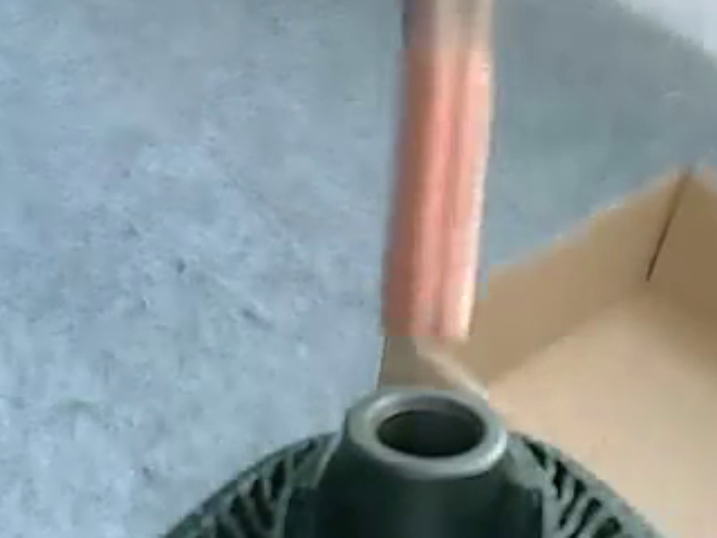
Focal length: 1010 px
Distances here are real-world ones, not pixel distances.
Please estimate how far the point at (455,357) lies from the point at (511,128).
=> About 19.1 centimeters
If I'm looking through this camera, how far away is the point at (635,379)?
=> About 33.4 centimeters
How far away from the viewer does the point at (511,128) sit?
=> About 46.3 centimeters
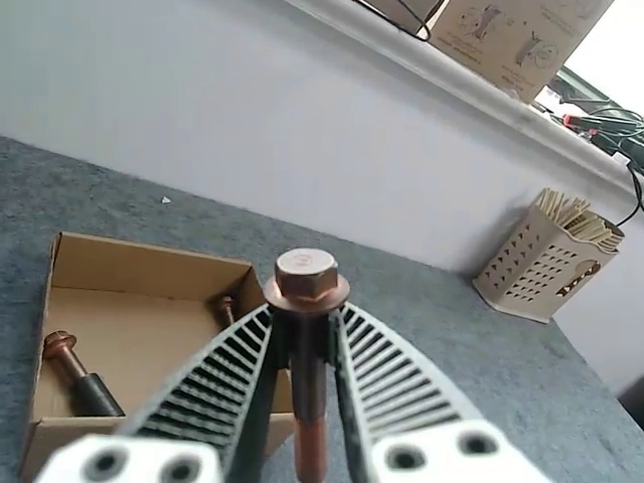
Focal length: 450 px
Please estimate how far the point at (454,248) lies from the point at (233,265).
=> About 41.4 centimeters
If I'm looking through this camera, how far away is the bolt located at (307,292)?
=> About 10.6 centimeters
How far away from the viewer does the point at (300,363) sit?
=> About 11.8 centimeters
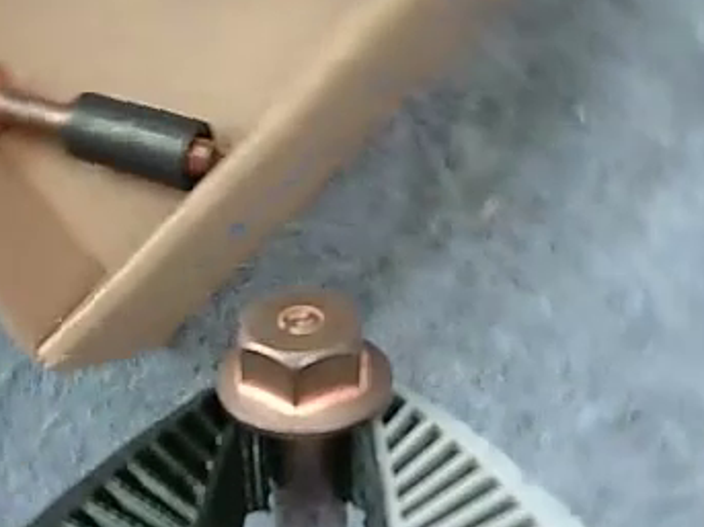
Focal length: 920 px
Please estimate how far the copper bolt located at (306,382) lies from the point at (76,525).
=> About 3.2 centimeters
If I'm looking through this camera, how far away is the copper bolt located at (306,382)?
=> About 11.5 centimeters
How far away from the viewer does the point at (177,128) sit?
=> About 22.6 centimeters
